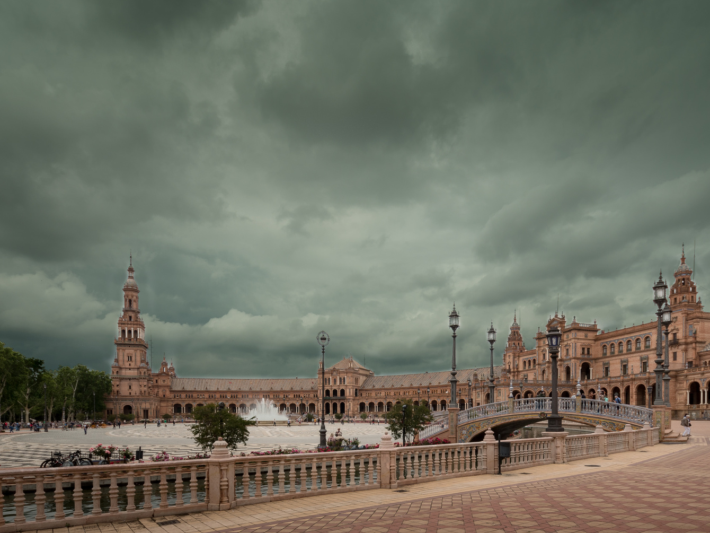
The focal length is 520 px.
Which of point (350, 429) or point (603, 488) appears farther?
point (350, 429)

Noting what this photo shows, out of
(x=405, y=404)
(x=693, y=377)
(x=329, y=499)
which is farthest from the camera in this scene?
(x=693, y=377)

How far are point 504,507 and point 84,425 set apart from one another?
79.2m

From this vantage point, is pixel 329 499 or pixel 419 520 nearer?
pixel 419 520

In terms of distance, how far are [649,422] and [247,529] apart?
78.7 ft

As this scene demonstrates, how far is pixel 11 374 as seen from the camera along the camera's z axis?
7039 centimetres

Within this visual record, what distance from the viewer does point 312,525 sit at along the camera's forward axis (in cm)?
823

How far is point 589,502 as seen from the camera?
943 centimetres

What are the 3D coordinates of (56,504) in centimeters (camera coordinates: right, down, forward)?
(-462, 372, 849)

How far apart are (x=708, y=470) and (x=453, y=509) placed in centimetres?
914

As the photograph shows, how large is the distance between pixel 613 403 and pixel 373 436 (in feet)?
93.0

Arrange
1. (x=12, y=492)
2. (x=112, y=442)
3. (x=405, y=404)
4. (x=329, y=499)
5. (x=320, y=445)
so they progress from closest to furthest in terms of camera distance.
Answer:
(x=329, y=499) → (x=12, y=492) → (x=320, y=445) → (x=405, y=404) → (x=112, y=442)

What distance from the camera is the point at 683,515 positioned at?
8.12 metres

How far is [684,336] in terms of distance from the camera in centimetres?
7307

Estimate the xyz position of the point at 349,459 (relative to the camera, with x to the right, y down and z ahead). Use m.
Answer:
(-0.06, 4.14, 11.24)

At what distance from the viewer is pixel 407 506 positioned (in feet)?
31.2

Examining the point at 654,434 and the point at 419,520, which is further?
the point at 654,434

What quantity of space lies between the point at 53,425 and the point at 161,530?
289 feet

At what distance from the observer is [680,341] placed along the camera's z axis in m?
72.5

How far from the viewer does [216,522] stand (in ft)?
28.2

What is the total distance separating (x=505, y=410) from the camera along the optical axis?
33462 millimetres

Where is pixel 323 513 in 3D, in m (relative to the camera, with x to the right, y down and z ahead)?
(-0.50, 4.26, 9.02)

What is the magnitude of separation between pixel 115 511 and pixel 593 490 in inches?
361
